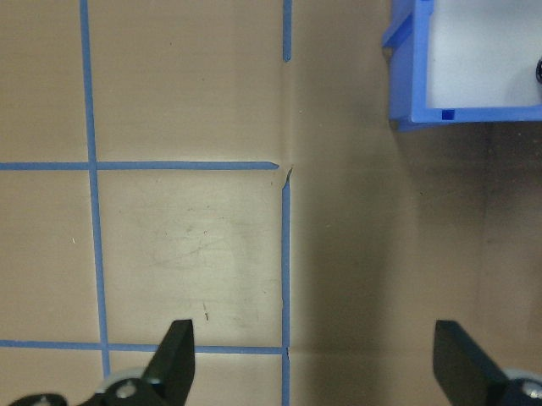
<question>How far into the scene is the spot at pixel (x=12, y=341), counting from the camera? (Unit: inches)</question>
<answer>Approx. 20.8 in.</answer>
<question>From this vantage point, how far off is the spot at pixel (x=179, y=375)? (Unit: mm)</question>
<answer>Approx. 123 mm.</answer>
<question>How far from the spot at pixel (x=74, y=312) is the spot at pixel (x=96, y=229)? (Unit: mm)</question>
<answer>Approx. 117 mm.</answer>
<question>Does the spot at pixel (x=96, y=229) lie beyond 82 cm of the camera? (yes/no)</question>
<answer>No.</answer>
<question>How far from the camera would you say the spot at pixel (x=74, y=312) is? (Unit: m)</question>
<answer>Approx. 0.516 m.</answer>
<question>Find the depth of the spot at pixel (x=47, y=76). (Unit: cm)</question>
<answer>Approx. 47.9 cm.</answer>
